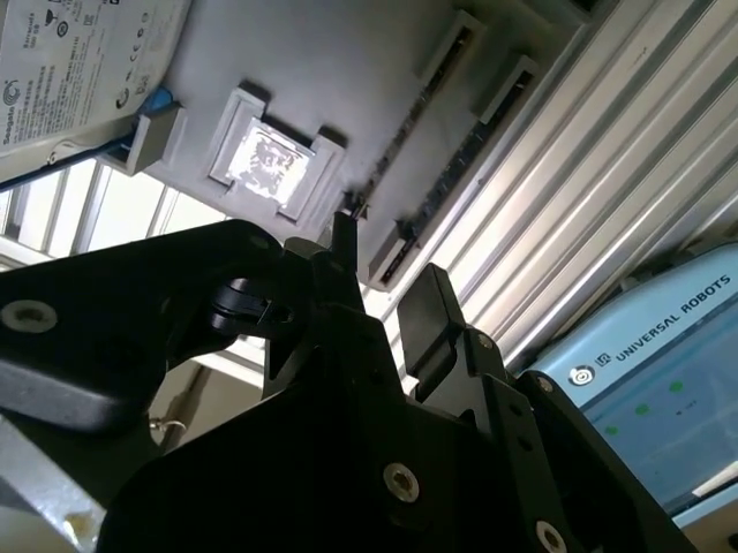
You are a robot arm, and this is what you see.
**Question:** Can you tell me which is farther away, the spot at <172, 249> or the tray seen at <346, 70>?
**Answer:** The tray seen at <346, 70>

**Question:** In this picture, how far from the camera is the spot at <369, 104>?
**Answer:** About 0.244 m

**Question:** Compare the depth of the spot at <404, 490> and the spot at <575, 384>; which is closer to the camera?
**Answer:** The spot at <404, 490>

**Question:** need distance the spot at <369, 104> to the tray seen at <346, 70>
**Answer:** About 0.021 m

**Question:** Is the camera closer to the spot at <507, 402> than to the spot at <367, 414>? Yes or no?
**Answer:** No

